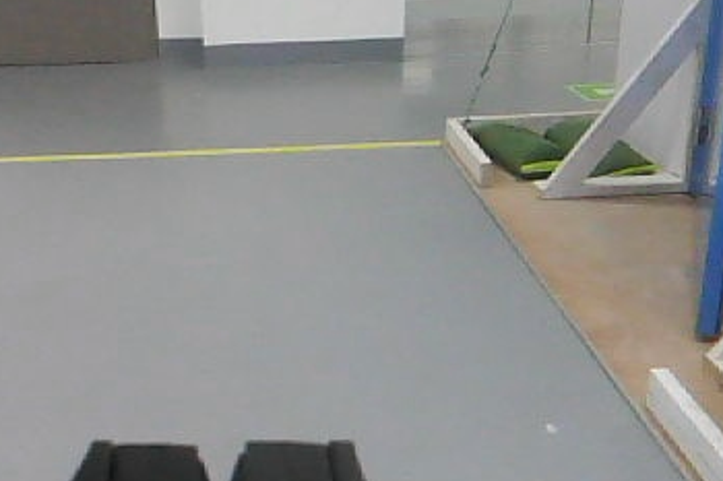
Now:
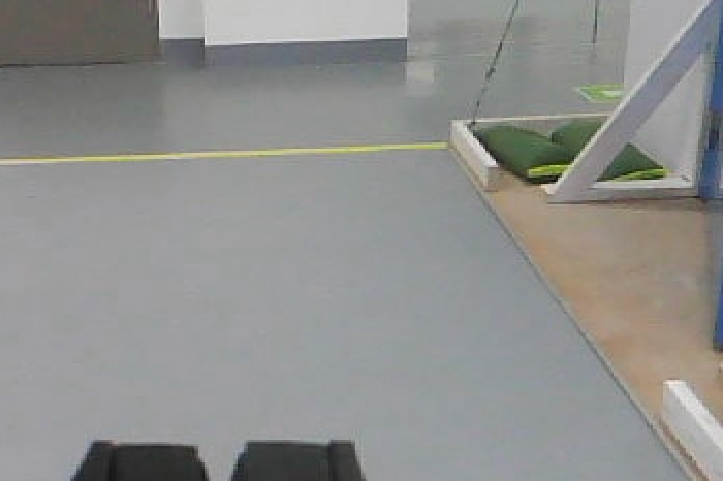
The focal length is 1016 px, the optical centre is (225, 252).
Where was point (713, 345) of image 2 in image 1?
[698, 335]
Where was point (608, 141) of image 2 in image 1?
[599, 138]
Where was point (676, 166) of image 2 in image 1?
[666, 162]
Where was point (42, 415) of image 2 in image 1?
[42, 404]
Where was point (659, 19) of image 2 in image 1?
[650, 18]
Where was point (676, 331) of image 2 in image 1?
[663, 322]
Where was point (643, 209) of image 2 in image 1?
[633, 204]
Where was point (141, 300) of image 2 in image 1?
[139, 293]
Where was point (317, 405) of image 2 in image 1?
[311, 394]
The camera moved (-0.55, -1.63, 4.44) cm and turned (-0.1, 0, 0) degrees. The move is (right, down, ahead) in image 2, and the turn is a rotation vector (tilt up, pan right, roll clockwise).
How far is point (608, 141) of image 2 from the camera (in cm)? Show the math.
Match in image 1: (599, 138)
Lens distortion: small
Corrected for the turn = (599, 138) rotated by (0.1, 0, 0) degrees = (599, 136)
Shift in x = 599 - 608 = -9 px, too small to triangulate
Depth by eye: about 278.7 cm
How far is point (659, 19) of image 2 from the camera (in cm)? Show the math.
Match in image 1: (650, 18)
Lens distortion: small
Corrected for the turn = (650, 18) rotated by (0.1, 0, 0) degrees = (650, 16)
Shift in x = 650 - 659 = -9 px, too small to triangulate
Depth by eye: about 300.2 cm
